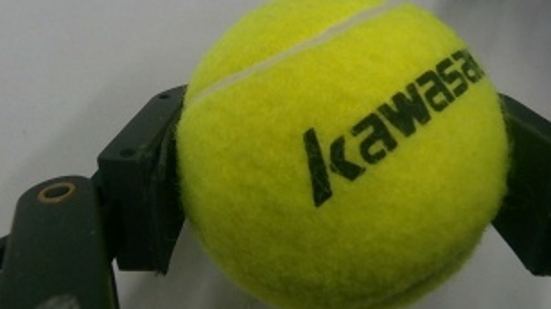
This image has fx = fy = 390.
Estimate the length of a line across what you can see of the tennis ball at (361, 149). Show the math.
True size ≈ 5.2 cm
Edges: (180, 162), (506, 139)
Apparent size = sqrt((506 - 180)^2 + (162 - 139)^2) = 327 px
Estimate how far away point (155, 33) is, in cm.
13.9
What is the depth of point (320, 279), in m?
0.053
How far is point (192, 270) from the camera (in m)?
0.110
